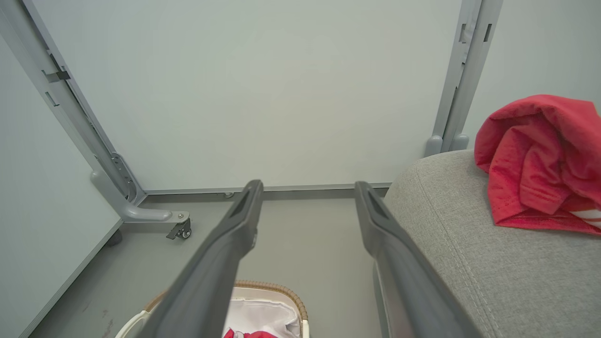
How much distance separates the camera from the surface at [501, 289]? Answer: 7.8 inches from the camera.
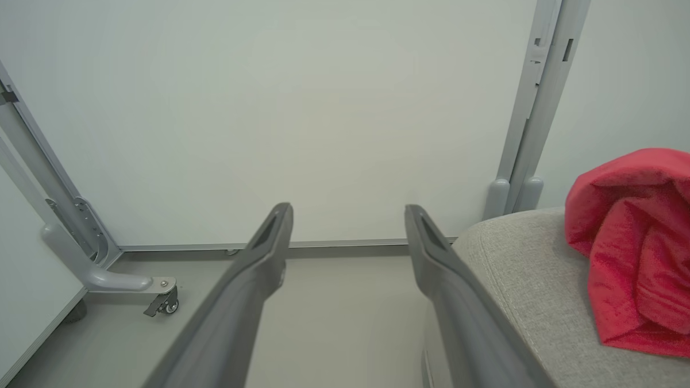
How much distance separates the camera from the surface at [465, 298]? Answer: 2.8 inches from the camera.
